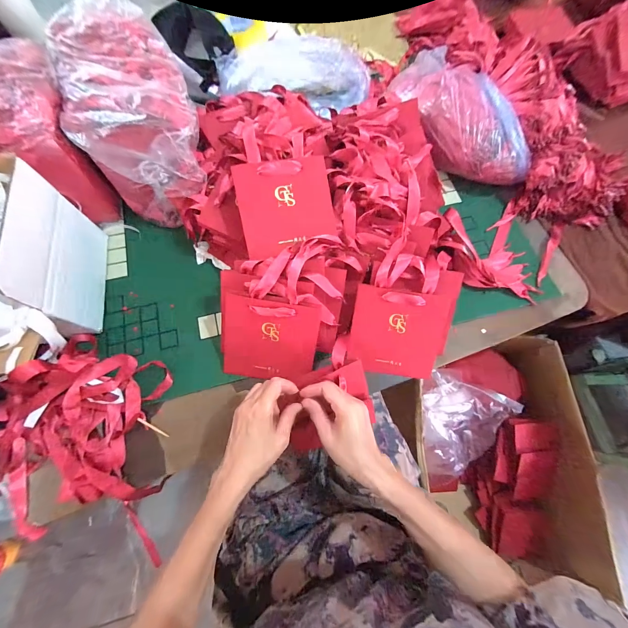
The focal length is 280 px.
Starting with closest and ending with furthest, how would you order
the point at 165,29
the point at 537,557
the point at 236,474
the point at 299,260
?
the point at 236,474 < the point at 299,260 < the point at 165,29 < the point at 537,557

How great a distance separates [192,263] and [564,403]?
0.932 metres

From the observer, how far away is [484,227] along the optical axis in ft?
1.764

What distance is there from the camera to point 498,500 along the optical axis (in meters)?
0.765

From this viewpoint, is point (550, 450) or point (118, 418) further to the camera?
point (550, 450)

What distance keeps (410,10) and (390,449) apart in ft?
3.518

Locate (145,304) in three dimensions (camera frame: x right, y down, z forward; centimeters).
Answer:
(-29.3, -1.7, 48.3)

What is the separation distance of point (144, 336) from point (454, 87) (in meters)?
0.707

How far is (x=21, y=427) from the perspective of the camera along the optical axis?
40.1cm

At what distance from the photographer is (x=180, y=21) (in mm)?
583

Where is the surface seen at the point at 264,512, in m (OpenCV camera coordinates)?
(-0.080, 0.320, 0.448)

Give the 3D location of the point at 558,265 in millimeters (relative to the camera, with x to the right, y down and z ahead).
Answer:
(456, -90, 519)

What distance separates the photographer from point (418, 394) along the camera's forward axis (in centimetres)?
71.6

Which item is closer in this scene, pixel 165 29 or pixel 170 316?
pixel 170 316

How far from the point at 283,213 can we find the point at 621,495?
1.241 metres

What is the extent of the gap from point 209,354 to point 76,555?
2.669 feet

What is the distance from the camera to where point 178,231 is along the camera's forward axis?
1.764 ft

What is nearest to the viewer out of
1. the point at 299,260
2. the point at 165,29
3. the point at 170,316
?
the point at 299,260

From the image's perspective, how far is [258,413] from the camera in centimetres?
33.0

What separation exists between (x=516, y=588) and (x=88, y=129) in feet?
2.531

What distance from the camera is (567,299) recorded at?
1.626 ft

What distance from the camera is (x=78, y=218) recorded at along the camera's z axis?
0.439 metres

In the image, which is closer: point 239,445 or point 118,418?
point 239,445
